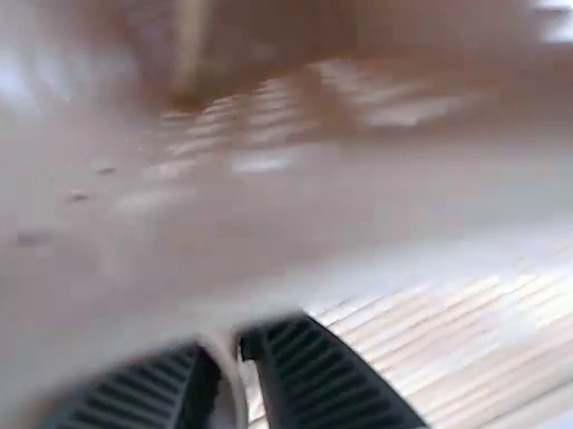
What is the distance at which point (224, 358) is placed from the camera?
0.112 meters

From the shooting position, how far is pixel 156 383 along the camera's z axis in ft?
0.312

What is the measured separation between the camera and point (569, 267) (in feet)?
0.691

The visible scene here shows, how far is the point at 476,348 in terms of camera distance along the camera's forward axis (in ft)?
0.723

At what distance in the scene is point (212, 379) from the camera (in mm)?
108

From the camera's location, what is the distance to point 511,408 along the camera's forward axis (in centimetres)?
23.4

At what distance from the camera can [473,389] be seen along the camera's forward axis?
227mm

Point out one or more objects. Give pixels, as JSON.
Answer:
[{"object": "basket wall", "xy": [245, 225]}]

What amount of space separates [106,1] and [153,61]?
0.024m

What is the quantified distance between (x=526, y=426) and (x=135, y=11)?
239 millimetres

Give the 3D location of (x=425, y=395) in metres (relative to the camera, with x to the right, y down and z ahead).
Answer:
(0.061, 0.080, 0.227)

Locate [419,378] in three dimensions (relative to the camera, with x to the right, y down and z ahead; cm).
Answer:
(5.8, 7.1, 22.4)

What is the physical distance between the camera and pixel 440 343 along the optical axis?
219mm

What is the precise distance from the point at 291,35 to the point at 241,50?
1.8cm

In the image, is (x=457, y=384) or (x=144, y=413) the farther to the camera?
(x=457, y=384)

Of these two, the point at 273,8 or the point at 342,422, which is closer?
the point at 342,422

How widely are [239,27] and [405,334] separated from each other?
5.55 inches

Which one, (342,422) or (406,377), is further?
(406,377)
